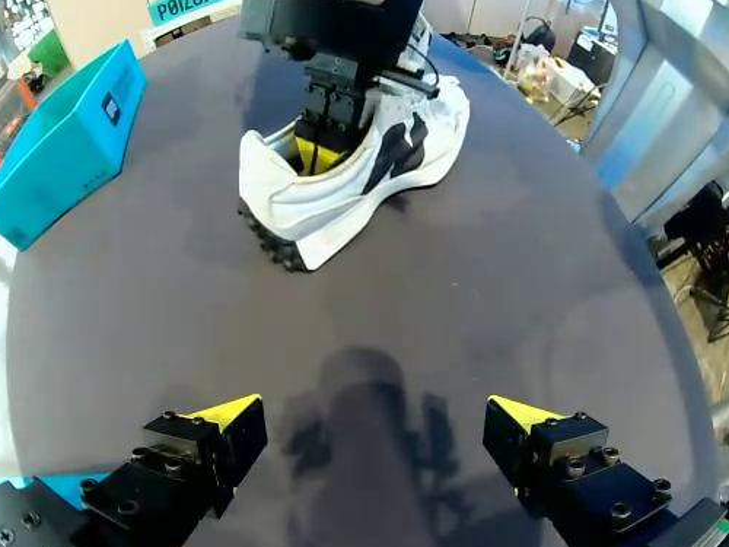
Looking through the camera, point <375, 514> is about 18 centimeters away.
From the shoe located at <365, 183> to point <543, 204> it is 21 centimeters.
Subtracting the depth of point <432, 413> from that of point <365, 248> gives 6 centimeters.
Measured in 3D, the distance from point <411, 347> to point <375, 514> is 14 centimeters.
The depth at the shoe located at <365, 183> is 24 centimeters.
From where the picture was taken, point <411, 347> is about 24 centimeters away.
From the viewpoint of this photo, point <376, 377> is 23 centimeters away.
Checking point <543, 204> against point <353, 38>, the one with less depth is point <353, 38>.
